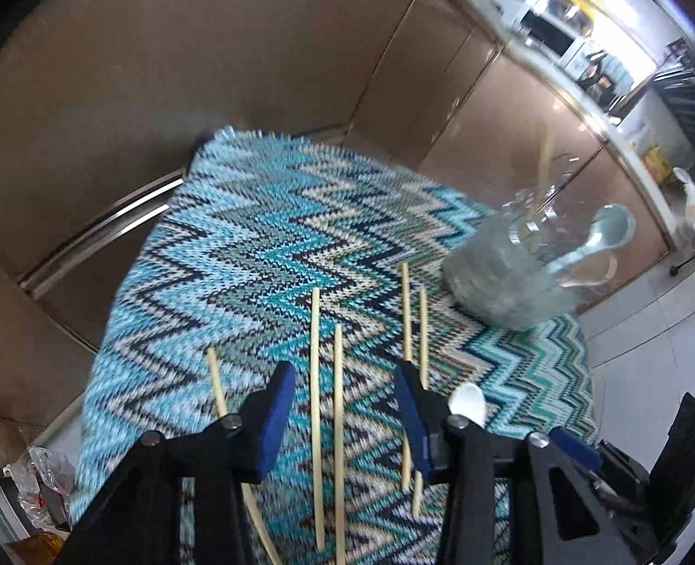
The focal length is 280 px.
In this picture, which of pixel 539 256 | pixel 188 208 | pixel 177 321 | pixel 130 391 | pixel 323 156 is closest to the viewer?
pixel 130 391

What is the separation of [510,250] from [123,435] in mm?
310

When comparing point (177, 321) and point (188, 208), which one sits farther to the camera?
point (188, 208)

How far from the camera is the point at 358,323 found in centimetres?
21.6

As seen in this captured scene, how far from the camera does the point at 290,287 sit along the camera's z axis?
0.695 feet

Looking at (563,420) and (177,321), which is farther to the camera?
(563,420)

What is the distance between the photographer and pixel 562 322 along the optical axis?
0.334m

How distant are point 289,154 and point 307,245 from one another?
12.6 centimetres

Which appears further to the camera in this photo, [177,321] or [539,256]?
[539,256]

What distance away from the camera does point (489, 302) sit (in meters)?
0.243

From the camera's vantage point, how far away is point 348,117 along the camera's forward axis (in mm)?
451

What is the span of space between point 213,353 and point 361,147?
1.829 feet

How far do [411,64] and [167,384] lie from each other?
61.3cm

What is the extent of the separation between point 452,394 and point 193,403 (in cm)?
19.8

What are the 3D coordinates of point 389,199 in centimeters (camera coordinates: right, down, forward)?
(4.7, -9.3, 30.4)

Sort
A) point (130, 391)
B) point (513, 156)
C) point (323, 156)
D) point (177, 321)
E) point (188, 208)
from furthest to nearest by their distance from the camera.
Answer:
point (513, 156), point (323, 156), point (188, 208), point (177, 321), point (130, 391)

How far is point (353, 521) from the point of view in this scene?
0.138 m

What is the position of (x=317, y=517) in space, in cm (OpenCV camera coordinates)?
(-1.9, 14.9, 13.3)

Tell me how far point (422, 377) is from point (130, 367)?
0.702 feet

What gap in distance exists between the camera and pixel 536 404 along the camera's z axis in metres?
0.241

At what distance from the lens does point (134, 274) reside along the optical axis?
0.171 meters

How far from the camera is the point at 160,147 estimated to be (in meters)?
0.225

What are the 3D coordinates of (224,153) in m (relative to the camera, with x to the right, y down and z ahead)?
(-0.130, -0.138, 0.258)
